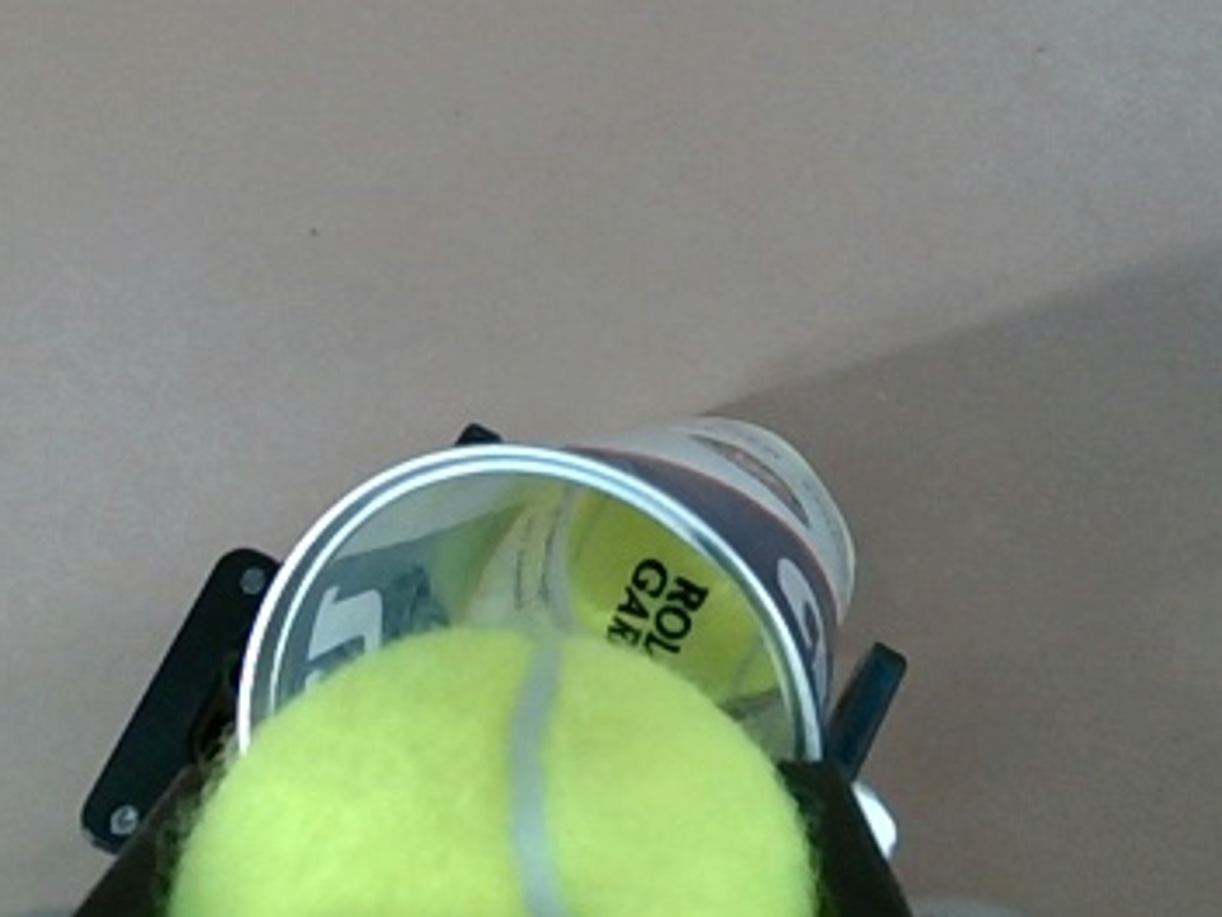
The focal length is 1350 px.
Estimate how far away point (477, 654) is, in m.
0.141
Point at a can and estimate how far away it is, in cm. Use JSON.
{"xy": [536, 554], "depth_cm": 24.2}
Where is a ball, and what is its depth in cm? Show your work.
Position in the image: (491, 901)
Edges: (168, 890), (814, 890)
Size in the image = 814 - 168 = 646 px
True size ≈ 6.3 cm
Distance = focal length × true size / size in the image = 1350 × 6.3 / 646 = 13.2 cm
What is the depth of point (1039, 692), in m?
0.350
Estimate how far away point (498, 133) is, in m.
0.371
